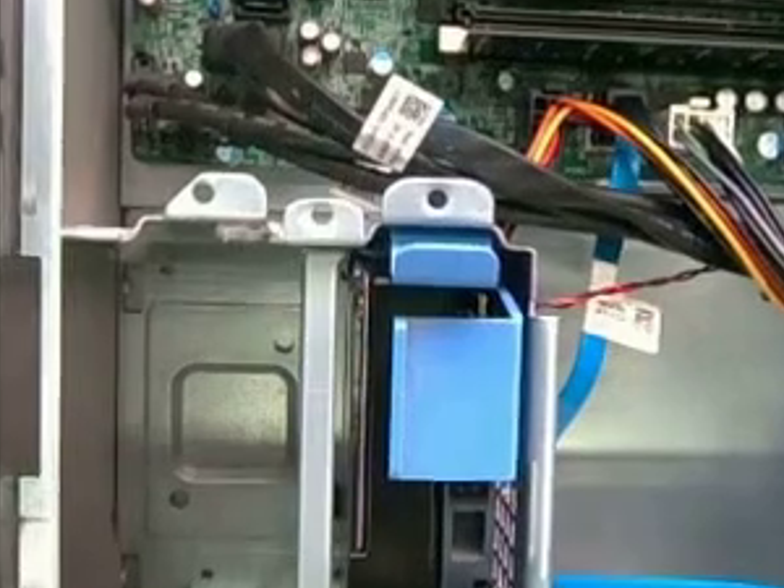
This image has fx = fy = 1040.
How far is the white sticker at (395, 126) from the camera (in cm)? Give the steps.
Actual span ≈ 2.1 cm
Endpoints: (374, 163), (420, 87)
Span in pixels = √((420 − 374)² + (163 − 87)²) = 89 px
Depth = focal length × actual span ÷ span in pixels = 1040 × 2.1 ÷ 89 = 24.5 cm
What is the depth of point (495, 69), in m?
0.299
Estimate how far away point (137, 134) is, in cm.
28.7
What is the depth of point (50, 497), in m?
0.151
